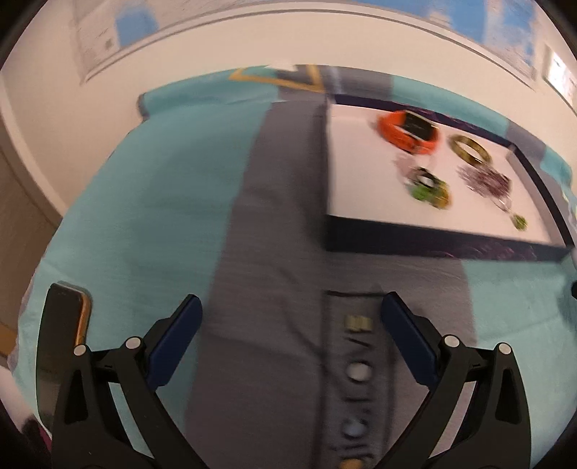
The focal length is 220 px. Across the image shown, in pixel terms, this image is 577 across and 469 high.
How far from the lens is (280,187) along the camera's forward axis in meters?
0.163

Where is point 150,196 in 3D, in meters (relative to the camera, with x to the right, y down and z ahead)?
(-0.126, -0.033, 0.169)

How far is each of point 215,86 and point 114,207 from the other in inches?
9.32

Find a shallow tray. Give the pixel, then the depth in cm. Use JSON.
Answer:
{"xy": [426, 248], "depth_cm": 11.6}

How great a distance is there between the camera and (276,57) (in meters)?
0.254

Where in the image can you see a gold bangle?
[471, 149]

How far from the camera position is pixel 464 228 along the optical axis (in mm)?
135

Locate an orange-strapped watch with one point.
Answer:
[407, 131]

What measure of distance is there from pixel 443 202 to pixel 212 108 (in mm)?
322

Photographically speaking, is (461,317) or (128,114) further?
(128,114)

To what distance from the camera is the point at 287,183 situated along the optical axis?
165mm

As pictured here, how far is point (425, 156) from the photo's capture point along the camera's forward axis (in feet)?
0.607

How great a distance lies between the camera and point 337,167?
0.174 m

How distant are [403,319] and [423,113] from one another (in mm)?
240

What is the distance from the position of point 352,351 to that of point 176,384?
0.095 meters

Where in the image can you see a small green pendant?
(519, 221)

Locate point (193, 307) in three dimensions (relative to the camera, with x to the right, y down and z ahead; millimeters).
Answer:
(-49, 38, 100)

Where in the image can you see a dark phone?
(62, 335)

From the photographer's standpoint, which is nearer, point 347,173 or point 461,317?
point 461,317

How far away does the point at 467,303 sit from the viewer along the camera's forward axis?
0.104 metres

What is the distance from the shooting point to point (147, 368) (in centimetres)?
5.4

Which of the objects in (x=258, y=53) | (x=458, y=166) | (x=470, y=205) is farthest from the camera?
(x=258, y=53)
